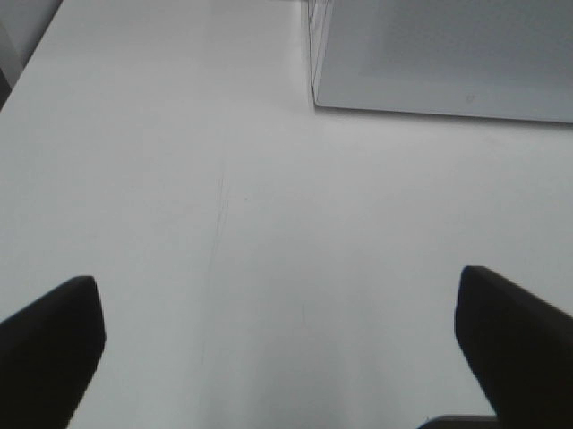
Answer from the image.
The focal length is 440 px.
Input: How far back from the lens is the point at column 290, row 174?
Output: 0.439 meters
Input: Can you tell if the point at column 515, row 35 is more than 0.29 meters away from the camera?
Output: yes
Input: If I'm looking through this camera, how far away is the point at column 13, row 24?
Output: 0.541 meters
Input: Range to the point at column 185, row 63?
Output: 0.531 meters
Input: does the point at column 517, row 213 exceed 0.2 meters in distance from the camera
Output: yes
Input: what depth is the point at column 98, row 399 at
Output: 0.313 meters
